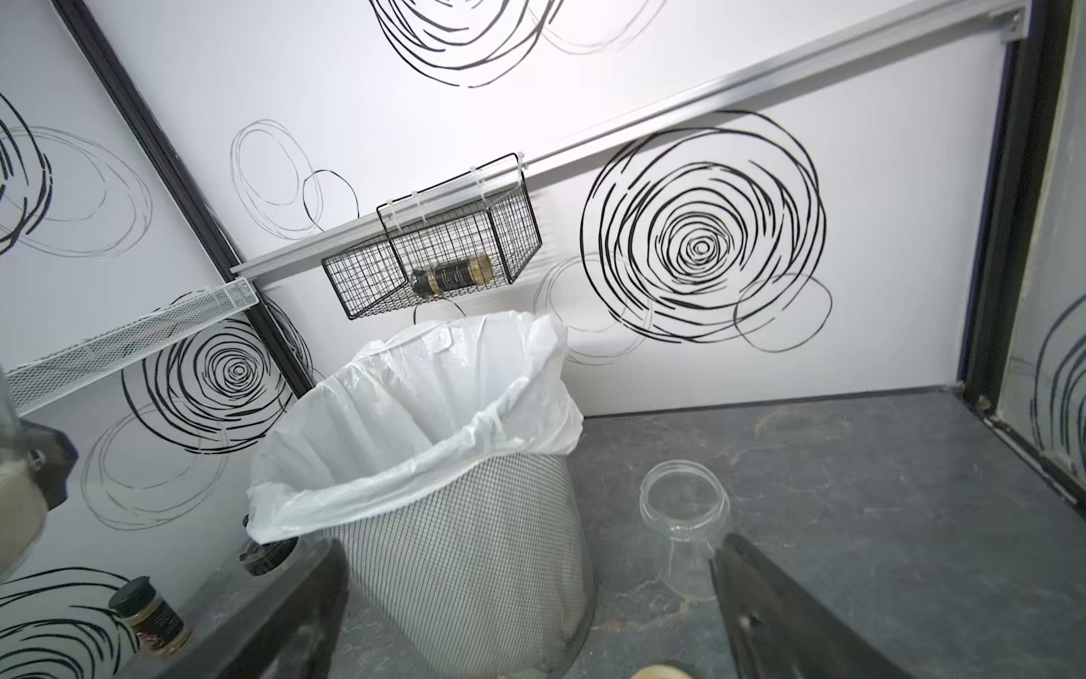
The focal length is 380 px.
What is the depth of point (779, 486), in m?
0.46
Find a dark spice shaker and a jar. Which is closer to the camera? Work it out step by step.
Dark spice shaker: pixel (145, 611), depth ~ 51.2 cm
Jar: pixel (684, 498), depth ~ 40.0 cm
Depths: 40.0 < 51.2
Closer: jar
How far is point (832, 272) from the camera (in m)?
0.51
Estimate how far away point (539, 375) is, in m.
0.29
